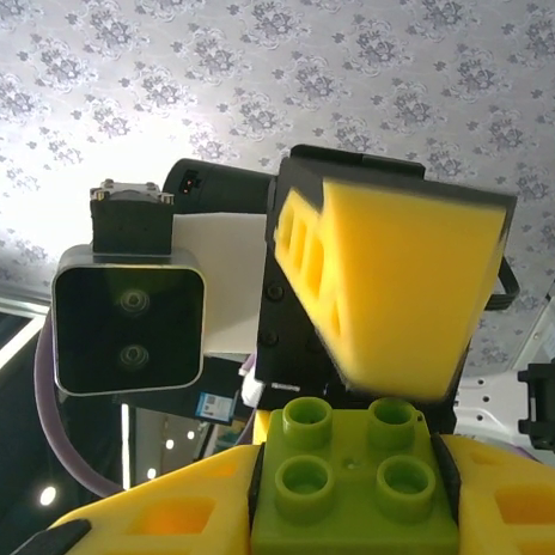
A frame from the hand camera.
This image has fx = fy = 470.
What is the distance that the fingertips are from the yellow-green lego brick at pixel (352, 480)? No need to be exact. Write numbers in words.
sixteen millimetres
